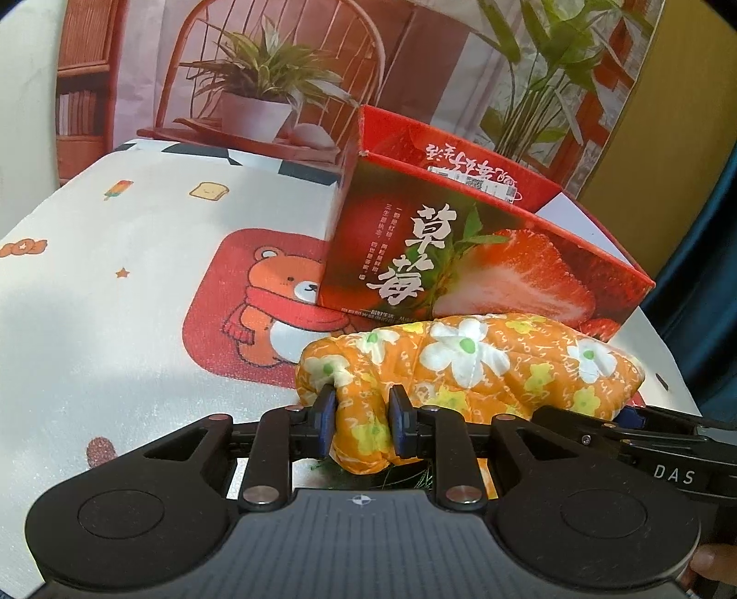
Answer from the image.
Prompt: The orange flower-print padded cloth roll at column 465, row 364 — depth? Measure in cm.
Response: About 15.0 cm.

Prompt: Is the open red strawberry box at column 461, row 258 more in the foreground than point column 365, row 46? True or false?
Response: True.

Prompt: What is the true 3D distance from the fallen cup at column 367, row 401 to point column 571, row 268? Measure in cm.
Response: Can't see any fallen cup.

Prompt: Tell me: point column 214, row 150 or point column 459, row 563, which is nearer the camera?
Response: Point column 459, row 563.

